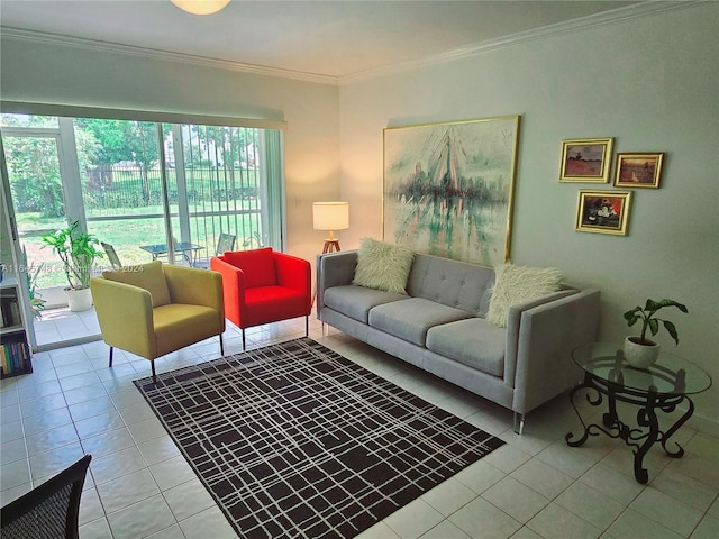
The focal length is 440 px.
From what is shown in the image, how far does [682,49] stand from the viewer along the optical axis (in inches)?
99.9

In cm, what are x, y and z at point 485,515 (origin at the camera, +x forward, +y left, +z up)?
(202, -58, -114)

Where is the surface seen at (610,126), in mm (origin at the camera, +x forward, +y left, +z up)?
(2891, -1661, 948)

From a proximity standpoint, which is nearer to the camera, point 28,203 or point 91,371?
point 91,371

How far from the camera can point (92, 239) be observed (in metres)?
4.80

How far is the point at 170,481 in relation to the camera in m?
2.25

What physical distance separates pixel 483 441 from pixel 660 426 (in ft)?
3.84

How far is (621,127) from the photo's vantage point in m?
2.84

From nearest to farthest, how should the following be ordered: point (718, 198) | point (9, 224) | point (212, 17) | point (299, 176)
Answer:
1. point (718, 198)
2. point (212, 17)
3. point (9, 224)
4. point (299, 176)

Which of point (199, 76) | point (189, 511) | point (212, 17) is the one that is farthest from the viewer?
point (199, 76)

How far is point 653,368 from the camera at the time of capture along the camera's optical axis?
7.85ft

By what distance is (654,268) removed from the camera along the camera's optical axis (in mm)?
2785

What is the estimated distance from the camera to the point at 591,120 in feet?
9.77

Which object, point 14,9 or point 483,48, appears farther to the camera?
point 483,48

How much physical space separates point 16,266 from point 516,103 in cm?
418

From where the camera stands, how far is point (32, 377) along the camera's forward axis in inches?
132

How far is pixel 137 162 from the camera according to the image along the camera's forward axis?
4766 millimetres

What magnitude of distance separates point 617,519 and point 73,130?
5659mm

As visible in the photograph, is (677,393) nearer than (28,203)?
Yes

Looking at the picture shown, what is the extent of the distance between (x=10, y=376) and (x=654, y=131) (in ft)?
15.9

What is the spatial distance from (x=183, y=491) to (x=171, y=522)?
0.66 feet

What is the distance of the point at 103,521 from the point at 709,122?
375cm

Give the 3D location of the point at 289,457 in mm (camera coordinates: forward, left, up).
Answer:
(2430, 390, -1046)
